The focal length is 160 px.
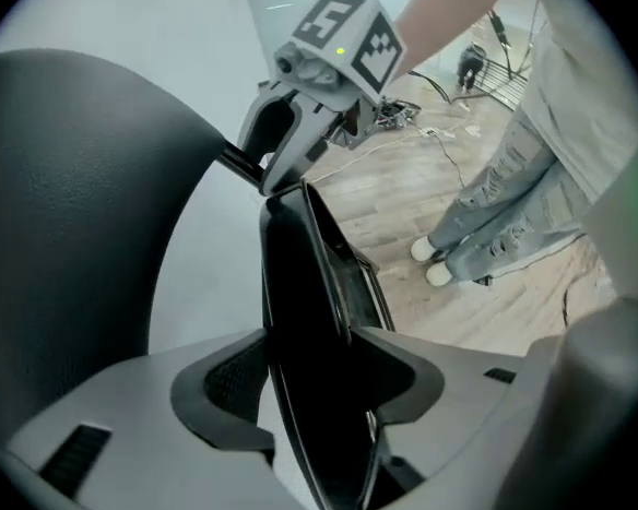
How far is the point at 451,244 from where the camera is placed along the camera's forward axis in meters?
0.661

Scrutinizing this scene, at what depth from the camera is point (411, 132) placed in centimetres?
113.0

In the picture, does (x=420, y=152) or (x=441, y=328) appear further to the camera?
(x=420, y=152)

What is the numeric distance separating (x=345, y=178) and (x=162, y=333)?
1.095m

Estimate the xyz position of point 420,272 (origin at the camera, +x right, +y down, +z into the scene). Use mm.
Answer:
(499, 88, 752)

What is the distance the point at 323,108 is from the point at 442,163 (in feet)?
4.543

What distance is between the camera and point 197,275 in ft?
0.672

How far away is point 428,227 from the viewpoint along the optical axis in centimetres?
81.9

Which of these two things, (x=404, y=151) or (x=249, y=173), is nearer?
(x=249, y=173)

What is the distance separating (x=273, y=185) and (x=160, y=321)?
0.200 metres

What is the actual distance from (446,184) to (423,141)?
49.2cm

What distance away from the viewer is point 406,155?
1.027m

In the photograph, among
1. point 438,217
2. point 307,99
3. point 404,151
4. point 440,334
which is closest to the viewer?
point 307,99

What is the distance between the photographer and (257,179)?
150 millimetres

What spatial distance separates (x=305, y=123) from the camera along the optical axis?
0.388ft

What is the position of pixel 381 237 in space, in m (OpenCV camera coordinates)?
(0.327, -0.090, 0.831)

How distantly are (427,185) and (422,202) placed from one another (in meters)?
0.170

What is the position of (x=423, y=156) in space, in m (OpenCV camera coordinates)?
(0.792, -0.725, 1.016)

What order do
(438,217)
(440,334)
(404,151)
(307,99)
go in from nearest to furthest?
(307,99), (440,334), (438,217), (404,151)

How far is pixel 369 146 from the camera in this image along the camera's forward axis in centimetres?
108.9

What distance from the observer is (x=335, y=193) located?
95.9cm

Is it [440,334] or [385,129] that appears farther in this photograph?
[385,129]

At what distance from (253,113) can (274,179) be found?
0.303 feet
